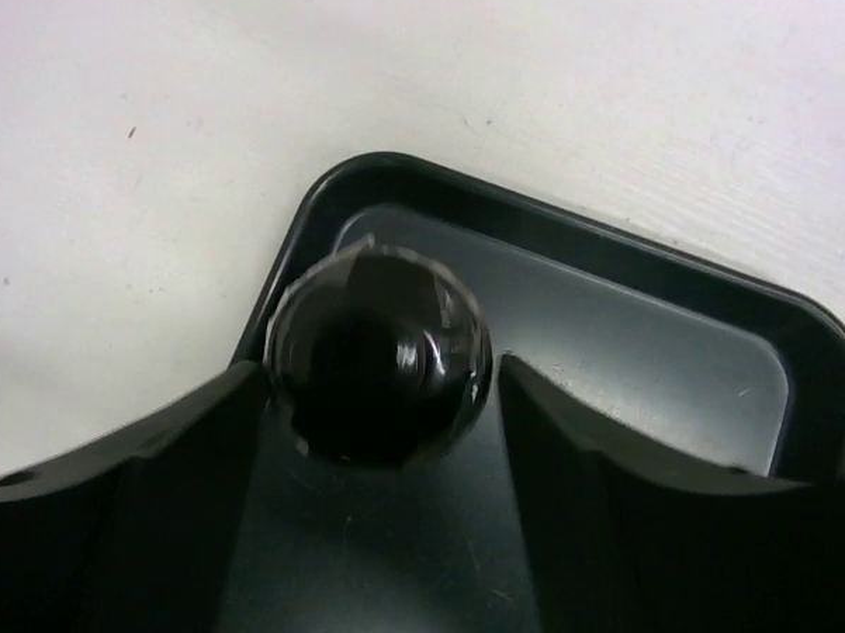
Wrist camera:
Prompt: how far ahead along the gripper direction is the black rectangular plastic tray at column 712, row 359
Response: Ignoring sideways offset, the black rectangular plastic tray is ahead of the fingertips along the gripper's axis by 5.2 centimetres.

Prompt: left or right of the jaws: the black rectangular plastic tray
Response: The side of the gripper that the black rectangular plastic tray is on is the right.

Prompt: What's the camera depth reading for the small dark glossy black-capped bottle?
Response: The camera's distance to the small dark glossy black-capped bottle comes out to 12.7 centimetres.

